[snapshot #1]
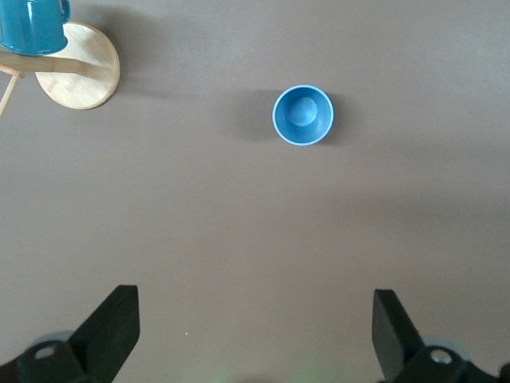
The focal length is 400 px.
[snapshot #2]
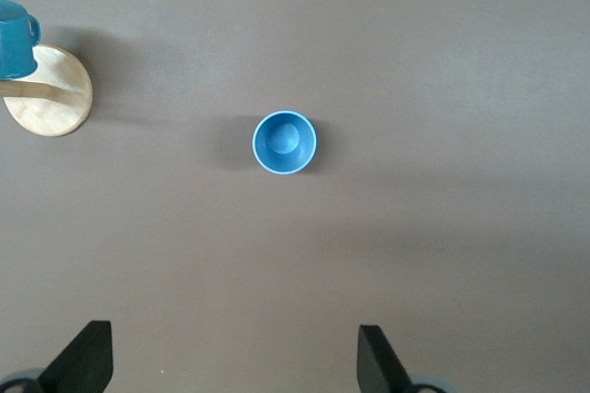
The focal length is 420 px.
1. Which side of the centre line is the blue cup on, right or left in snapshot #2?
left
